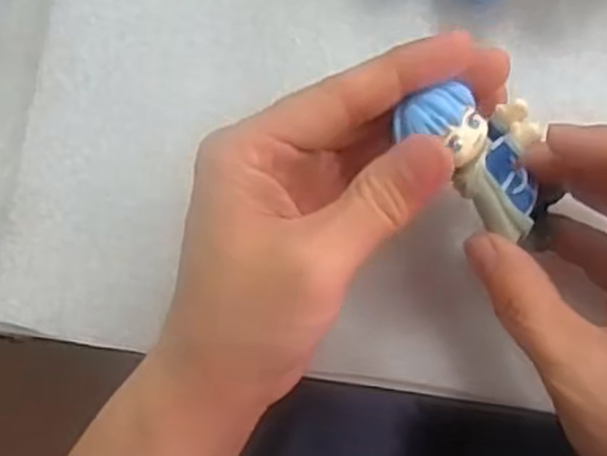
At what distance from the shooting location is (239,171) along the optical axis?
0.244 meters

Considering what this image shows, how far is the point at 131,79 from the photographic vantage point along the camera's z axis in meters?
0.312

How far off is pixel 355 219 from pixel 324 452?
251 millimetres

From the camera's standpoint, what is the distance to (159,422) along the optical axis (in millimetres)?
252

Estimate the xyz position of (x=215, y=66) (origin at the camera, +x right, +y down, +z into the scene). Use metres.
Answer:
(-0.030, -0.056, 0.315)

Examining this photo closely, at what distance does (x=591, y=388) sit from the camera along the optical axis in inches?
9.25

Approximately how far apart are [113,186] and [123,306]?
0.042 metres

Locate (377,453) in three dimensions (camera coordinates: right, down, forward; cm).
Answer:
(4.2, 12.8, 45.7)

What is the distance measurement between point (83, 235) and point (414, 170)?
12.7 centimetres

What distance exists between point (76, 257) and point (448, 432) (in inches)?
10.17

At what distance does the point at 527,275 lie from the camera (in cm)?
25.0

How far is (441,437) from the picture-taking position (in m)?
0.469

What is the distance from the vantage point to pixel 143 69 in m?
0.313

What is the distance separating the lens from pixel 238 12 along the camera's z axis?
1.052 ft

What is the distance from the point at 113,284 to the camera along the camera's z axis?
0.970 ft

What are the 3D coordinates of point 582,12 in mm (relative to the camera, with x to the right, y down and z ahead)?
(103, -77, 312)
